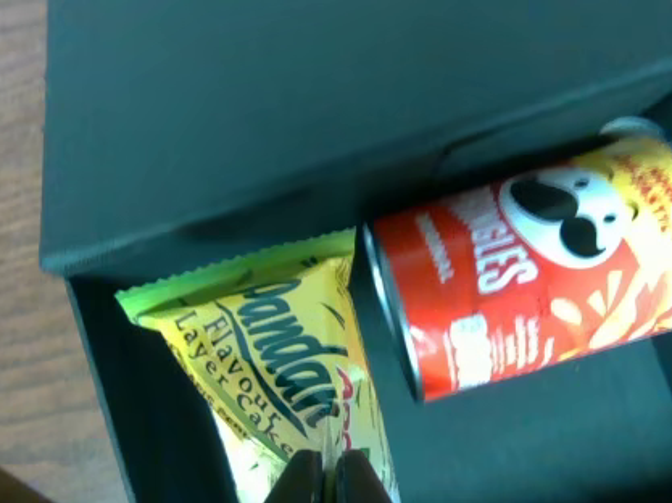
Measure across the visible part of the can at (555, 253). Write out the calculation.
Physical span ≈ 6.0 cm
Edges: (529, 172), (588, 352)
Apparent span = √((588 − 529)² + (352 − 172)²) = 189 px
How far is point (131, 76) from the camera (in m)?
0.177
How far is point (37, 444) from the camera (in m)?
0.228
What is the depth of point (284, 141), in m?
0.154
